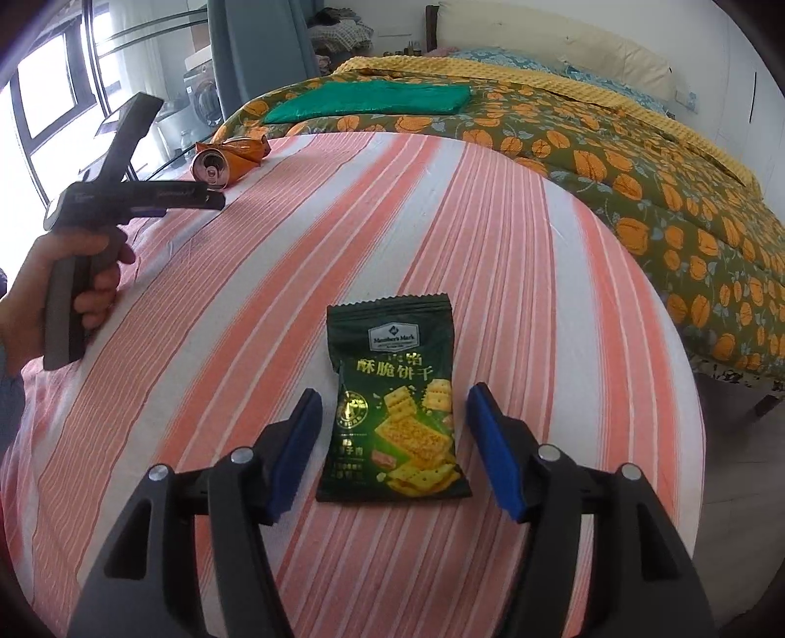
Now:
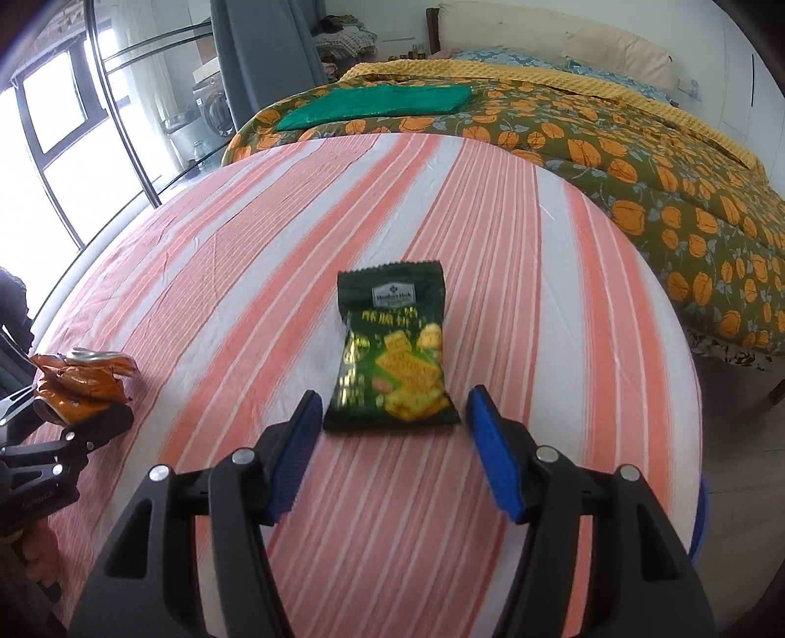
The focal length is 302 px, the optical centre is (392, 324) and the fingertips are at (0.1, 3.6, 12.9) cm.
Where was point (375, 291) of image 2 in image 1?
[371, 333]
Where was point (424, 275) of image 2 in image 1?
[428, 312]
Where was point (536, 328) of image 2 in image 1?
[552, 368]
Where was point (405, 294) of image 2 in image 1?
[408, 336]
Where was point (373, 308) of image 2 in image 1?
[370, 354]
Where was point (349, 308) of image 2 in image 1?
[341, 354]
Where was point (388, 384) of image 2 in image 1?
[391, 458]
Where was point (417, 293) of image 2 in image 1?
[422, 335]
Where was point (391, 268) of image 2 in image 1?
[390, 302]
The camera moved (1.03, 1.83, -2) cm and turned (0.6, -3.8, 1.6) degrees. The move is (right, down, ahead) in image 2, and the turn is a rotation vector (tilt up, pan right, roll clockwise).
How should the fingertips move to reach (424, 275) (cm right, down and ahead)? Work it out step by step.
In image 1: (428, 312)
Lens distortion: small
With the camera's turn undone = (428, 312) rotated by (-0.6, 3.8, -1.6) degrees = (448, 314)
Disparity in y = 314 - 275 = 39 px
Pixels from centre = 314 - 324 = -10 px
Depth = (focal length * move down - pixels from centre * move ahead) / disparity = (302 * 1.83 - (-10) * (-2)) / 39 = (552.66 - 20) / 39 = 532.66 / 39 = 13.7 cm
Right of the camera = (x - centre x) * depth / focal length = (424 - 392) * 13.7 / 302 = 1.5 cm
Down from the camera = (y - centre y) * depth / focal length = (275 - 324) * 13.7 / 302 = -2.2 cm
Offset = (right, down, depth) - fingertips = (1.5, -2.2, 13.7) - (0.1, 3.6, 12.9) = (1.4, -5.8, 0.8) cm
Would the fingertips close on that exact spot? no
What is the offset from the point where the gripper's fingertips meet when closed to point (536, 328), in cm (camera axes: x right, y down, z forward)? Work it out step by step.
In image 1: (552, 368)
Lens distortion: too large to triangulate
Depth by eye ≈ 13.9 cm
Right of the camera ≈ 7.2 cm
Down from the camera ≈ 0.2 cm
Offset = (right, down, depth) - fingertips = (7.2, 0.2, 13.9) - (0.1, 3.6, 12.9) = (7.1, -3.4, 1.0) cm
Would the fingertips close on that exact spot? no
